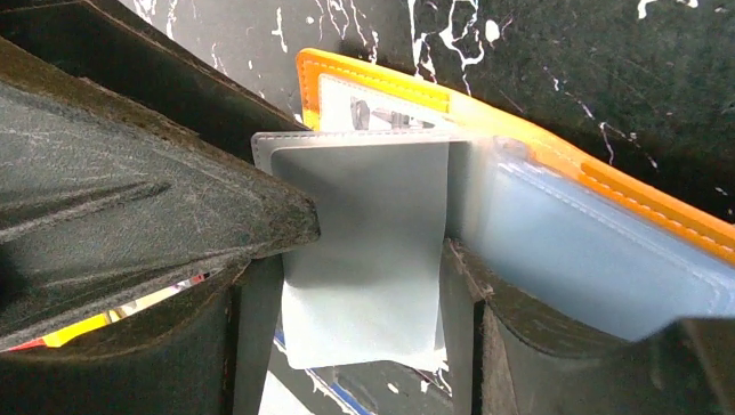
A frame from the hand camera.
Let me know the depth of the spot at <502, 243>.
12.4 cm.
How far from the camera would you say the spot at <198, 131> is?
12.9 cm.
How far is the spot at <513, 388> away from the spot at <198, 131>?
10.0 cm.
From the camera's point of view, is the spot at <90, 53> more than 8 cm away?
Yes.
